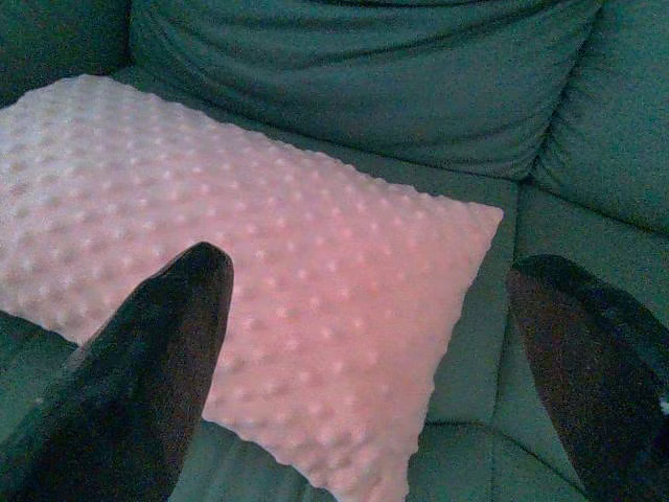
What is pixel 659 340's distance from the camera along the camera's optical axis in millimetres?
64

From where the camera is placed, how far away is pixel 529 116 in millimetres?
405

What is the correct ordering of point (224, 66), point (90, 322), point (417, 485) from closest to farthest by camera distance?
point (90, 322) < point (417, 485) < point (224, 66)

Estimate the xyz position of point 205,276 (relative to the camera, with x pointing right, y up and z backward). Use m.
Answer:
(-0.025, -0.006, -0.082)

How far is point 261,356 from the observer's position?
218 millimetres

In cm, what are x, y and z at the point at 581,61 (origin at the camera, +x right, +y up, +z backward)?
(22.7, 16.9, -38.7)

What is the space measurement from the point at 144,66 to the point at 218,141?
24.9 cm

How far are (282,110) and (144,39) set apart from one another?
0.170m

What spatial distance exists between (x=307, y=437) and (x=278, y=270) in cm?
8.8

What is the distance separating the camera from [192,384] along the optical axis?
0.075 m

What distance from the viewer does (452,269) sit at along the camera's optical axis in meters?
0.265

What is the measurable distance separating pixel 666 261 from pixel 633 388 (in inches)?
16.86

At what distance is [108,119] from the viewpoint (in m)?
0.288

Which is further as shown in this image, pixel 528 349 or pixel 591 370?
pixel 528 349

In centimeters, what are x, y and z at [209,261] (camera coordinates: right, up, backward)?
(-2.6, -0.4, -8.9)

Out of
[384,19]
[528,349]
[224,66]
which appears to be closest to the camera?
[528,349]

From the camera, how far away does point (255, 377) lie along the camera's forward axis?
21.7cm

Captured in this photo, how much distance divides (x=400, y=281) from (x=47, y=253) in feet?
0.651

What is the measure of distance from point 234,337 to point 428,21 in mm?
305

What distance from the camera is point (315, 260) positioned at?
240 mm

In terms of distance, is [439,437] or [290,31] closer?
[439,437]

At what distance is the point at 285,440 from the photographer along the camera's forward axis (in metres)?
0.219

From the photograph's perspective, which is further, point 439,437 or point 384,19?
point 384,19
